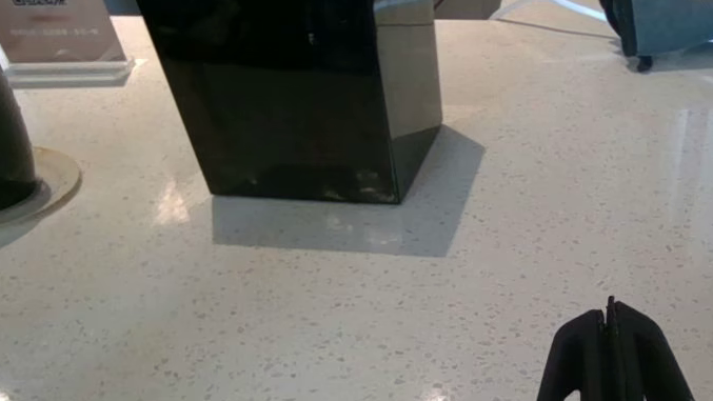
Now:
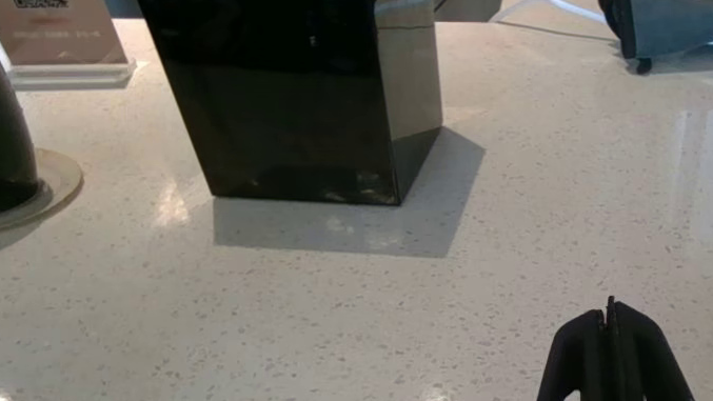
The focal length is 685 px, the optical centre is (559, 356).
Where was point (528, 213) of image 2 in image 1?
[528, 212]
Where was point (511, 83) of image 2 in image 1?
[511, 81]
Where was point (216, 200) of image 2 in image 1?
[215, 199]
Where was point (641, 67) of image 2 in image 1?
[642, 65]
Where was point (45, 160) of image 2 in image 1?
[43, 158]
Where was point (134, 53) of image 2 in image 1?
[132, 50]
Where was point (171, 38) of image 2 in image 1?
[168, 36]
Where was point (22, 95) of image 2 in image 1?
[20, 93]
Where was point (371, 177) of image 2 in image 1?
[370, 175]
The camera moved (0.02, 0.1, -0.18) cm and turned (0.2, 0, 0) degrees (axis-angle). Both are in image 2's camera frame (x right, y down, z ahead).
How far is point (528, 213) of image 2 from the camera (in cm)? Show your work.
In image 1: (528, 212)
Lens distortion: small
With the camera's turn undone = (528, 212) rotated by (-0.2, 0, 0) degrees = (528, 214)
Shift in y = 214 − 213 = 1 px, too small to triangulate
Depth by eye ≈ 45.2 cm
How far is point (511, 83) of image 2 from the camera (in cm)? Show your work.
In image 1: (511, 81)
Lens distortion: small
With the camera's turn undone = (511, 81) rotated by (-0.2, 0, 0) degrees = (511, 84)
Shift in y = 84 − 83 = 1 px, too small to triangulate
Depth by eye ≈ 60.7 cm
